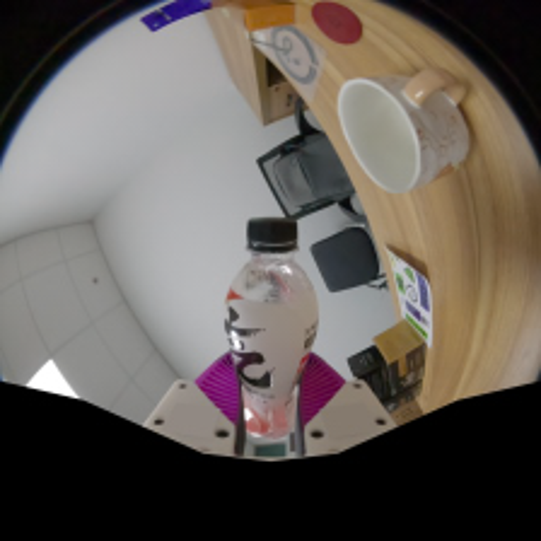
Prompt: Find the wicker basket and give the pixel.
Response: Not in this picture

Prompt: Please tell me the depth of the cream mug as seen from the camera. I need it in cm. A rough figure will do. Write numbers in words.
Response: Thirteen centimetres

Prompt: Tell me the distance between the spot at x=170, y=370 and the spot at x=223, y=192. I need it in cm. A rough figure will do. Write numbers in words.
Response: One hundred eighty-six centimetres

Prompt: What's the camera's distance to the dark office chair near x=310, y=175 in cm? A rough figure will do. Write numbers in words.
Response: Eighty-nine centimetres

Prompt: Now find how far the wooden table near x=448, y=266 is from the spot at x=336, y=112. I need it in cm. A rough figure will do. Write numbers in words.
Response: Twenty-nine centimetres

